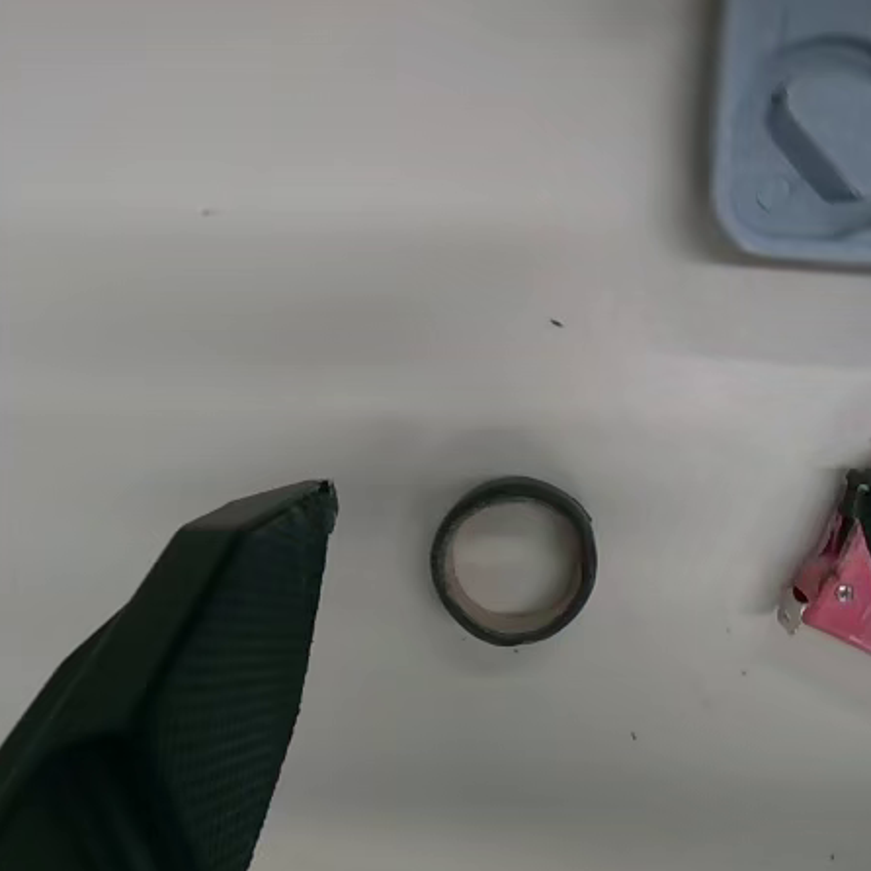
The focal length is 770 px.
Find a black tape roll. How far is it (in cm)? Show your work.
Position in the image: (497, 627)
Edge pixels: (456, 620), (574, 501)
Size in the image = √((574 - 456)² + (620 - 501)²) = 168 px
Physical size ≈ 4.0 cm
Depth = focal length × physical size / size in the image = 770 × 4.0 / 168 = 18.3 cm
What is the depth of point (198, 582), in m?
0.068
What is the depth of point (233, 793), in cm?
7.0
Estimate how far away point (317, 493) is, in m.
0.098
